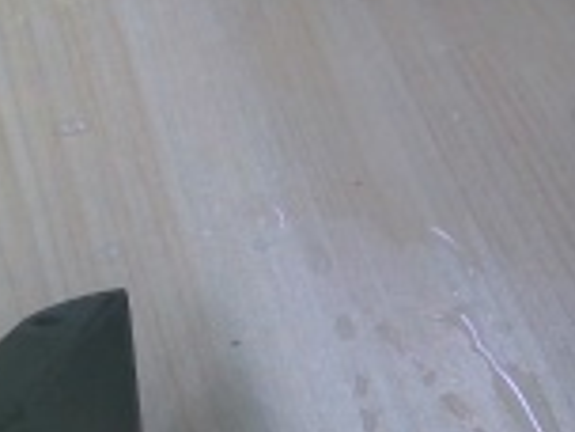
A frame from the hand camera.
(1) Tell me the distance from the viewpoint to the spot at 285,172. Use a full sentence.
Solution: The z-distance from the camera to the spot at 285,172 is 0.126 metres.
(2) what depth is the spot at 376,263 at
Use a full sentence.
Solution: Looking through the camera, the spot at 376,263 is about 0.116 metres away.
(3) What's the additional depth of the spot at 493,43 compared with the spot at 512,263? Use a full sentence.
Solution: From the viewpoint, the spot at 493,43 is farther than the spot at 512,263 by approximately 0.024 metres.
